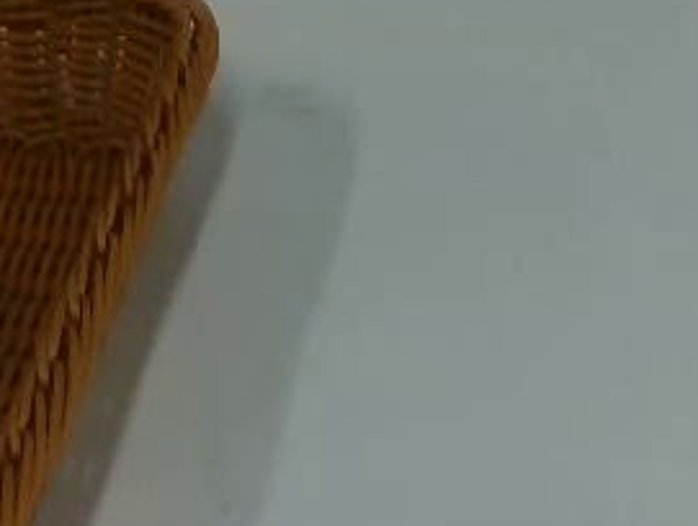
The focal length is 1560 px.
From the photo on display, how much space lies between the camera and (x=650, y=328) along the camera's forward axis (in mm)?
521

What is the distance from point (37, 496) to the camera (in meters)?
0.437

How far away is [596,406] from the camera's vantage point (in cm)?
49.7

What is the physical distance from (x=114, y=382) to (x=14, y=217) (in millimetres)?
87

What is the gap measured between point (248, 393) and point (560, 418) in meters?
0.101

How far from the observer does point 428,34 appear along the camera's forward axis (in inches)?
25.48

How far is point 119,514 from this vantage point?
1.554ft

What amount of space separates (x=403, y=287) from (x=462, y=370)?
4.3 cm

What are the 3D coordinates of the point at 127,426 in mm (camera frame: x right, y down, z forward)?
(-71, 52, 499)

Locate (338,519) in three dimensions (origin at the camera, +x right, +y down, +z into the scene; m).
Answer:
(-0.003, 0.077, 0.469)

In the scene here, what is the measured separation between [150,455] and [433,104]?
0.197 meters

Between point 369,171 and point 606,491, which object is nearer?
point 606,491

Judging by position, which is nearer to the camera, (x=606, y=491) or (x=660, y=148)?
(x=606, y=491)

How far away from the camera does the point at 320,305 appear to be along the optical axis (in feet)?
1.756

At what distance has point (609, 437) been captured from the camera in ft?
1.600

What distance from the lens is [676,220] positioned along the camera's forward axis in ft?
1.834

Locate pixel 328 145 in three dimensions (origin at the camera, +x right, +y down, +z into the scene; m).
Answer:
(-0.008, -0.044, 0.598)

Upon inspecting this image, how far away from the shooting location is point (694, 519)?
1.520 feet

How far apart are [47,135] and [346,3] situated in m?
0.145

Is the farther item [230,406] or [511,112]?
[511,112]

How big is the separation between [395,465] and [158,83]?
158mm
